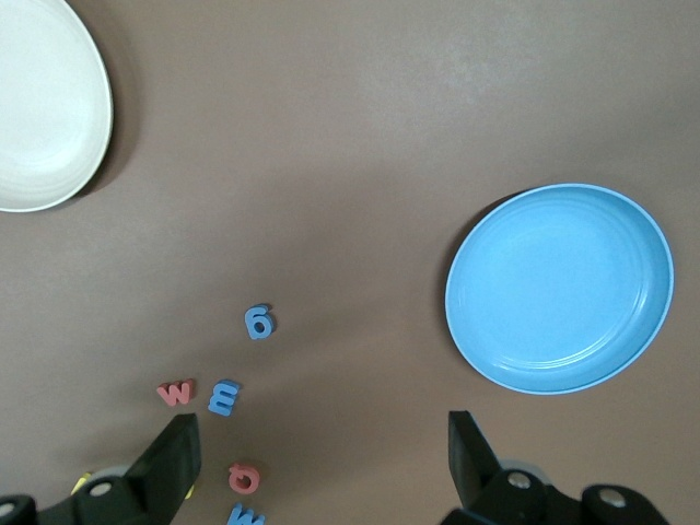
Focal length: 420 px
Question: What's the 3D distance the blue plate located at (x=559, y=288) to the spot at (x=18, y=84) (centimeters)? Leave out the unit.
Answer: 51.4

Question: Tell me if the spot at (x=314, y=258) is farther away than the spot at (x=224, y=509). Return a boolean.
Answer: false

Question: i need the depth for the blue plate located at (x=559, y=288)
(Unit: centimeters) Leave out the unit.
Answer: 39.1

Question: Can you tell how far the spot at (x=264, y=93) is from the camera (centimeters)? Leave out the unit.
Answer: 36.1

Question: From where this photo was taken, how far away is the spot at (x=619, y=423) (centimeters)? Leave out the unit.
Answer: 43.1

